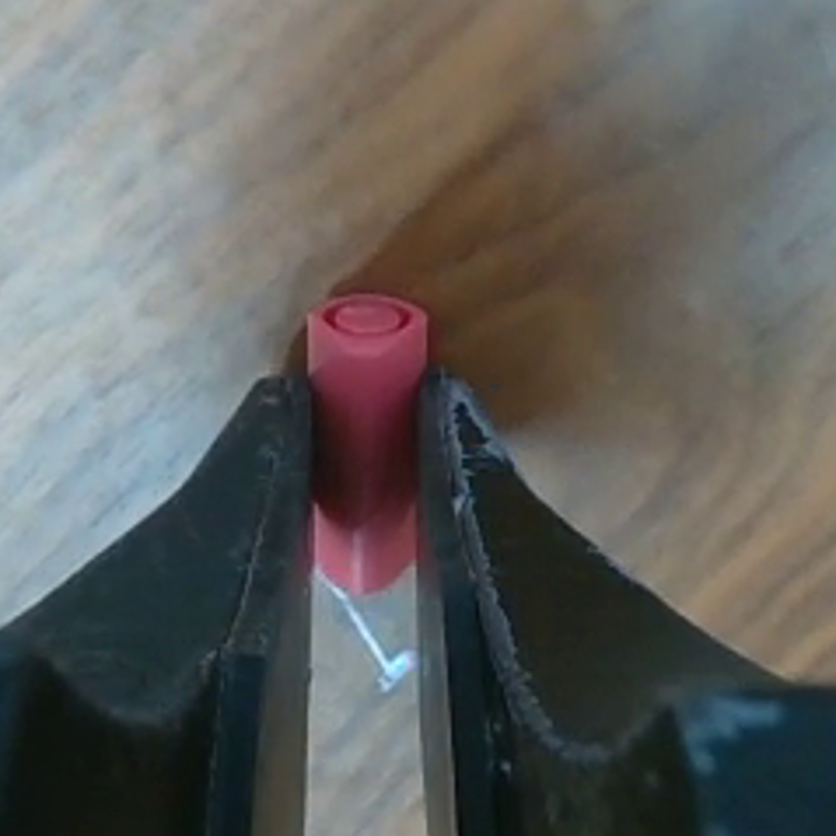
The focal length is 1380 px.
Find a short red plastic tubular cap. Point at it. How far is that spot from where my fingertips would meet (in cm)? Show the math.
Where the fingertips would meet: at (364, 411), depth ≈ 14.9 cm
Short red plastic tubular cap: at (369, 337), depth ≈ 13.7 cm
Forward = object depth - fingertip depth = 13.7 - 14.9 = -1.2 cm
Right of the fingertips ≈ 0.1 cm
Down from the fingertips ≈ -0.9 cm
Total distance = √(forward² + right² + down²) = √((-1.2)² + 0.1² + (-0.9)²) = 1.5 cm
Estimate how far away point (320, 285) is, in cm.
14.7
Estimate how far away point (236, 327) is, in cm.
15.0
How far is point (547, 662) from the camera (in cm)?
7.6
